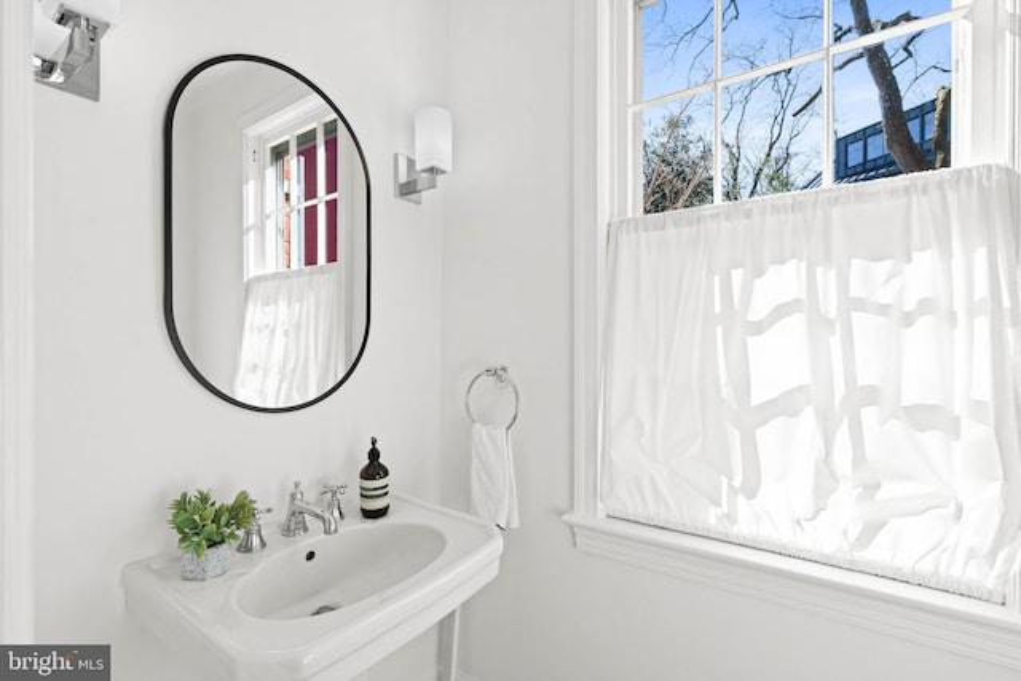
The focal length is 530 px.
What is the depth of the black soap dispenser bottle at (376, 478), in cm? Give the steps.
Endpoints: (374, 436), (374, 519)
Real span ~ 22.0 cm
Span in the image = 519 - 436 = 83 px
Depth = focal length * real span / span in the image = 530 * 22.0 / 83 = 140.5 cm
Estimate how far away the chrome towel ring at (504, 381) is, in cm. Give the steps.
Endpoints: (504, 365), (504, 430)
Real span ~ 20.4 cm
Span in the image = 430 - 365 = 65 px
Depth = focal length * real span / span in the image = 530 * 20.4 / 65 = 166.3 cm
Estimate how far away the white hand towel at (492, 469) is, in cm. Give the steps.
Endpoints: (490, 425), (496, 527)
Real span ~ 30.6 cm
Span in the image = sqrt((496 - 490)**2 + (527 - 425)**2) = 102 px
Depth = focal length * real span / span in the image = 530 * 30.6 / 102 = 159.0 cm
